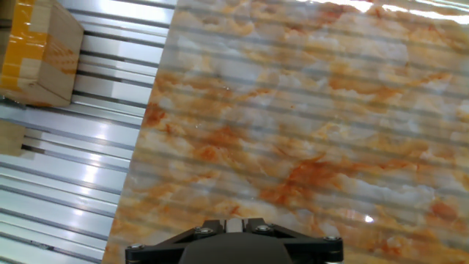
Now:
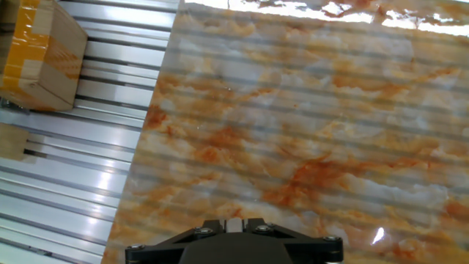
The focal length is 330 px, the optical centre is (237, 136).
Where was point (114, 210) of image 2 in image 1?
[114, 206]
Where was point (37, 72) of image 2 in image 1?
[36, 72]
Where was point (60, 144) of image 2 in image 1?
[58, 140]
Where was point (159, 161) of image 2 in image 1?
[158, 159]
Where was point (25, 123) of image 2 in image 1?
[22, 118]
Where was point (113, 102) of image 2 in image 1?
[111, 98]
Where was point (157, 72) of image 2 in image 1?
[155, 70]
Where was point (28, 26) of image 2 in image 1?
[25, 23]
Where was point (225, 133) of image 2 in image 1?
[223, 133]
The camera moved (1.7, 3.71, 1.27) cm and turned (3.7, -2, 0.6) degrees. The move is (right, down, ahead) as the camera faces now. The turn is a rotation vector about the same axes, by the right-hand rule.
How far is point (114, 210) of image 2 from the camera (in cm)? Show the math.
Same point in image 1: (114, 206)
Lens distortion: small
Corrected for the turn = (114, 206) rotated by (-3.7, 2, -0.6) degrees = (126, 229)
Parallax in y = 229 - 210 = 19 px
Pixels from centre = 229 - 136 = 93 px
Depth = (focal length * move down - pixels from centre * move ahead) / parallax = (330 * 3.71 - 93 * 1.27) / 19 = (1224.3 - 118.11) / 19 = 1106.19 / 19 = 58.2 cm
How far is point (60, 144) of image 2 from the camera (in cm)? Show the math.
Same point in image 1: (58, 140)
Lens distortion: small
Corrected for the turn = (58, 140) rotated by (-3.7, 2, -0.6) degrees = (72, 163)
Parallax in y = 163 - 144 = 19 px
Pixels from centre = 163 - 136 = 27 px
Depth = (focal length * move down - pixels from centre * move ahead) / parallax = (330 * 3.71 - 27 * 1.27) / 19 = (1224.3 - 34.29) / 19 = 1190.01 / 19 = 62.6 cm
